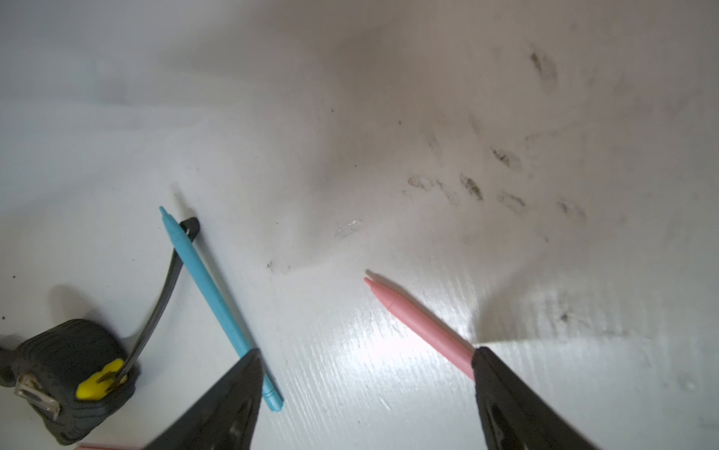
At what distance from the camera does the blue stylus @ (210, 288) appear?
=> 12.6 centimetres
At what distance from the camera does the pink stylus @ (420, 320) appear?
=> 10.4 centimetres
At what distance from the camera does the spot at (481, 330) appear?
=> 10.0 centimetres
